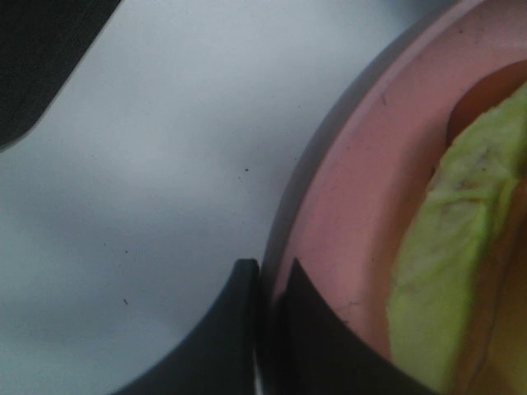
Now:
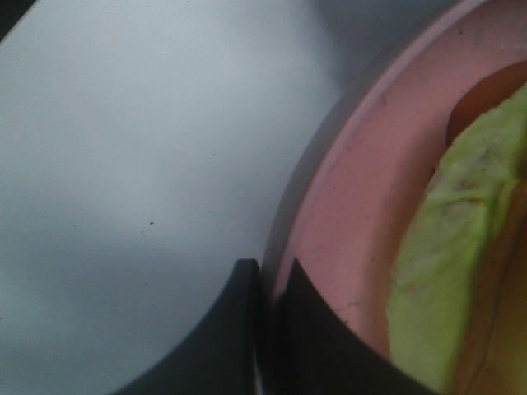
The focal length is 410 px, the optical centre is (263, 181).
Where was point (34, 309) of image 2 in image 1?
[153, 243]
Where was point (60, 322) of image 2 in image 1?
[173, 254]
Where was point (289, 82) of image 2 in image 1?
[370, 33]
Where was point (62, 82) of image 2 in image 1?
[174, 39]
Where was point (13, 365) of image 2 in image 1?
[136, 291]
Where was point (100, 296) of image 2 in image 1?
[205, 232]
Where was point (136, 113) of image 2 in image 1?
[235, 67]
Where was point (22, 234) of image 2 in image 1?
[143, 178]
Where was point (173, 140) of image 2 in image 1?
[266, 91]
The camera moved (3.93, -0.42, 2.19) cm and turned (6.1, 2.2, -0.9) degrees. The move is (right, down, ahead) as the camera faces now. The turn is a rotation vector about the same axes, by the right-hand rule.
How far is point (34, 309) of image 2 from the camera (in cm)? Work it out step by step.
In image 1: (153, 243)
Lens distortion: small
Without the rotation = (153, 243) rotated by (-6.1, -2.2, 0.9) degrees = (132, 288)
Disparity in x = 132 - 34 = 98 px
Pixels from centre = 132 - 263 = -131 px
Depth = (focal length * move right - pixels from centre * move ahead) / disparity = (410 * 3.93 - (-131) * 2.19) / 98 = (1611.3 - (-286.89)) / 98 = 1898.19 / 98 = 19.4 cm
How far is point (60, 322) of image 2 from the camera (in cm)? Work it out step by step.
In image 1: (173, 254)
Lens distortion: small
Without the rotation = (173, 254) rotated by (-6.1, -2.2, 0.9) degrees = (152, 299)
Disparity in x = 152 - 60 = 92 px
Pixels from centre = 152 - 263 = -111 px
Depth = (focal length * move right - pixels from centre * move ahead) / disparity = (410 * 3.93 - (-111) * 2.19) / 92 = (1611.3 - (-243.09)) / 92 = 1854.39 / 92 = 20.2 cm
